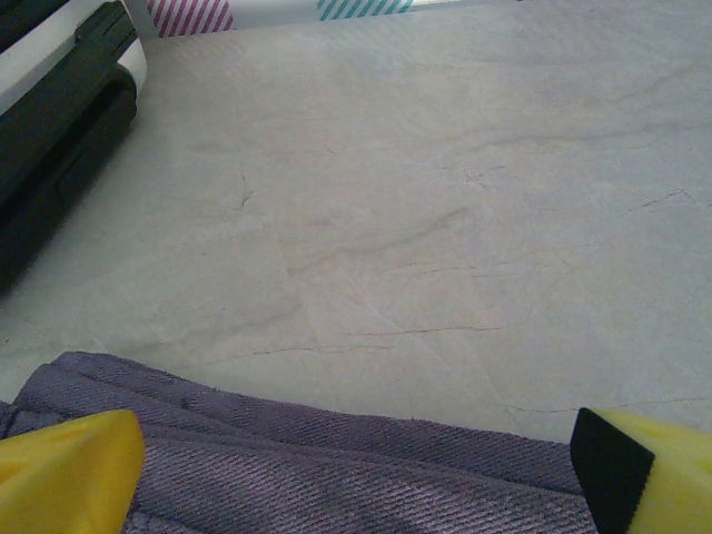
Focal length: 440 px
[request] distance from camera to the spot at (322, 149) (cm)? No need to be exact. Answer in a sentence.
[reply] From where the picture was taken, the spot at (322, 149) is about 27 centimetres away.
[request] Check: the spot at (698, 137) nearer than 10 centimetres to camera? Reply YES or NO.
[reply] NO
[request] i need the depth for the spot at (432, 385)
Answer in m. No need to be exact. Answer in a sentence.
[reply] The depth of the spot at (432, 385) is 0.17 metres.
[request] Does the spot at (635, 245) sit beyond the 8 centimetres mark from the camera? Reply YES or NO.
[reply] YES
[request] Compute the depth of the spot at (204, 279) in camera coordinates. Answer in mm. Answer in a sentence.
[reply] The range from the camera to the spot at (204, 279) is 220 millimetres.
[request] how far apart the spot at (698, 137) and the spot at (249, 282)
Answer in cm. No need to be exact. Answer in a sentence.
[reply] As the crow flies, the spot at (698, 137) to the spot at (249, 282) is 24 centimetres.
